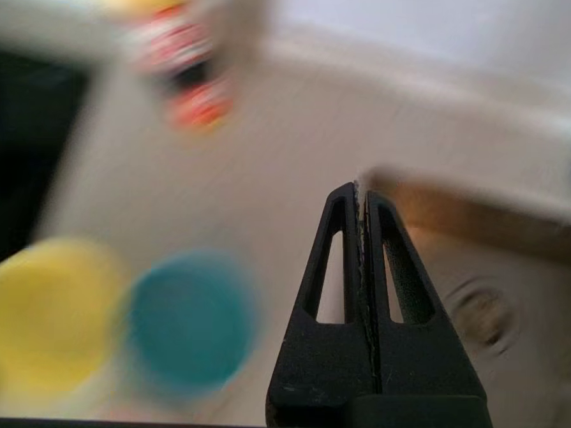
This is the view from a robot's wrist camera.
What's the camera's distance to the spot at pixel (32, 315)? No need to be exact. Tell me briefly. 15 inches.
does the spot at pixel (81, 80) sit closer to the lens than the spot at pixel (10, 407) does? No.
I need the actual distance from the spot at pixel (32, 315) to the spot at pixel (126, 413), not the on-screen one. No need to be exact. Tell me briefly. 5 inches or so.
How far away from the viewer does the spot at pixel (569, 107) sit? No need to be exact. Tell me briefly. Estimated at 16 inches.
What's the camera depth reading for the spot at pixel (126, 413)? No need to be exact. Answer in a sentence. Its depth is about 14 inches.
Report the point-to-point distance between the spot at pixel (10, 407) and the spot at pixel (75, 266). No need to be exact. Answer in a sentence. The distance is about 5 inches.
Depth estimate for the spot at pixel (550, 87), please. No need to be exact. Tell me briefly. Depth: 16 inches.
